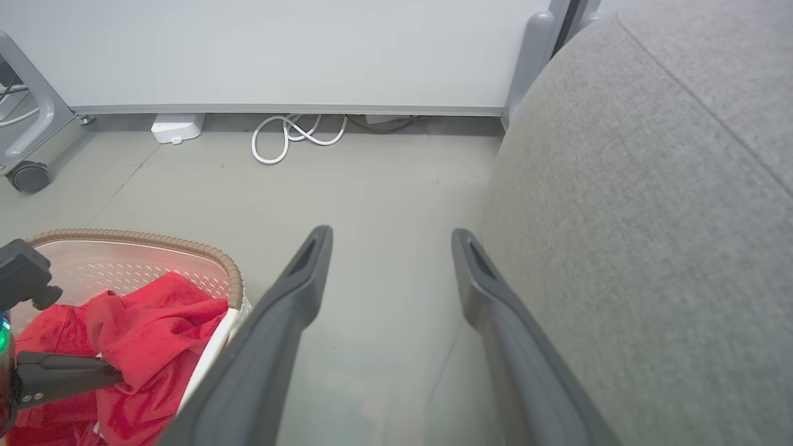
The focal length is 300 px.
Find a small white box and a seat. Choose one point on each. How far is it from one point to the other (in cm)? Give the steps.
Small white box: at (176, 127), depth ≈ 65.0 cm
Seat: at (650, 185), depth ≈ 12.3 cm
Gap in the image plane ≈ 61.3 cm
Depth gap = 65.0 - 12.3 = 52.7 cm
Straight-line distance = √(gap in the image plane² + depth gap²) = √(61.3² + 52.7²) = 80.8 cm
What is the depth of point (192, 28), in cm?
49.4
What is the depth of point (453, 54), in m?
0.508
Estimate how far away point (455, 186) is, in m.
0.563
